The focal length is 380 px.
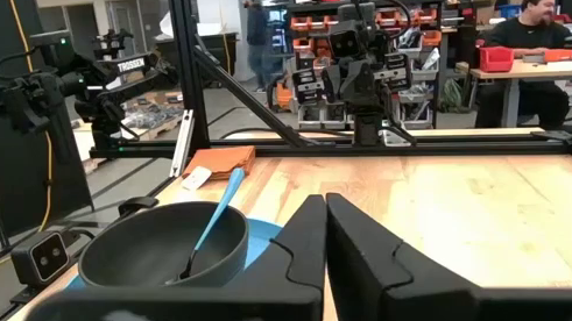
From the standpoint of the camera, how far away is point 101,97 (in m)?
0.777

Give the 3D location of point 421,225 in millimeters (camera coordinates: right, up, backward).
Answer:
(176, -84, -495)

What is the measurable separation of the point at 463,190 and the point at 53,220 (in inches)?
90.17

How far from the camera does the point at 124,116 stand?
839 mm

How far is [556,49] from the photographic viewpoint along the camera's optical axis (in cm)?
231.9

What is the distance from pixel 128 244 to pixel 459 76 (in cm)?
262.3

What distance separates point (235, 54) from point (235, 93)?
4546mm

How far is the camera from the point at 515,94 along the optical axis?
7.867 feet

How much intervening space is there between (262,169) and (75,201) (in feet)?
6.482

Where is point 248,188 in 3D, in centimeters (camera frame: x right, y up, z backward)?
(-6.3, -4.8, -64.1)

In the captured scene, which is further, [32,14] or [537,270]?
[32,14]

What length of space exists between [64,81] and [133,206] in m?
0.323

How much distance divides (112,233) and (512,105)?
105.54 inches

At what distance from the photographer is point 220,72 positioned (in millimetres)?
762

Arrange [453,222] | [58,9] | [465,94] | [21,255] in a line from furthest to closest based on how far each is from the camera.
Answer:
[58,9] > [465,94] > [453,222] > [21,255]

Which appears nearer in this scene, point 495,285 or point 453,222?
point 495,285

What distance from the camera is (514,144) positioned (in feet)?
2.310

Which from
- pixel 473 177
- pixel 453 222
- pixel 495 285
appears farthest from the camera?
pixel 473 177

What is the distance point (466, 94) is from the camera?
102.68 inches

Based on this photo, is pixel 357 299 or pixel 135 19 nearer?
pixel 357 299

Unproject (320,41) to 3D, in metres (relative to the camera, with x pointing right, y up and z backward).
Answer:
(0.215, 0.738, -2.298)

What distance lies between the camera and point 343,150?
755 millimetres

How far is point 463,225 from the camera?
19.19 inches
